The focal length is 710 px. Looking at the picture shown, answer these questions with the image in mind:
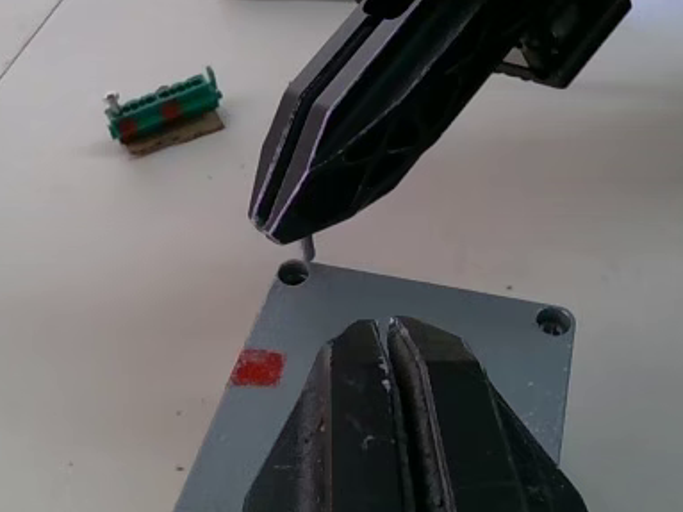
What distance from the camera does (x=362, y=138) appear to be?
0.15 m

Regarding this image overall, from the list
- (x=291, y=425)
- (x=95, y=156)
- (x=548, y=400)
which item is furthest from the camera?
(x=95, y=156)

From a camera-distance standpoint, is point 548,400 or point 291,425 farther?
point 548,400

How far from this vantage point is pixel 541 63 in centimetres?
17.0

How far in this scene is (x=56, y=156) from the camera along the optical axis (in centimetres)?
30.3

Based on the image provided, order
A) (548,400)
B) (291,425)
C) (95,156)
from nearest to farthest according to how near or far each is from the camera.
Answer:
(291,425), (548,400), (95,156)

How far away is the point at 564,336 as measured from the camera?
15.4cm

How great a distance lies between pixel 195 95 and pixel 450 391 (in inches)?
9.75

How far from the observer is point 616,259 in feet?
0.80

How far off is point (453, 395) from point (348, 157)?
86 millimetres

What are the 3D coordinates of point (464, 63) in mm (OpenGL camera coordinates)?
(26, 41, -154)

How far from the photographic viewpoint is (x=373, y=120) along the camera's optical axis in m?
0.15

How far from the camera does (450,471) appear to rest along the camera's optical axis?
0.06 metres

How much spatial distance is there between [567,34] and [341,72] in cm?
5.6

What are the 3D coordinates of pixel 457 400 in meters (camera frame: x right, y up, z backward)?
(0.011, -0.014, -0.070)

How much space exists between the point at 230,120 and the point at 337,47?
0.16m

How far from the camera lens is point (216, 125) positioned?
0.30 m

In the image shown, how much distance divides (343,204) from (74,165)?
18.3 centimetres

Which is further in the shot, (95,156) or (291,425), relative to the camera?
(95,156)

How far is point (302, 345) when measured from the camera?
15.5cm

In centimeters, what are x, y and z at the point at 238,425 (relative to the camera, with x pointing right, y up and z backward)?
(-2.2, -3.5, -14.5)
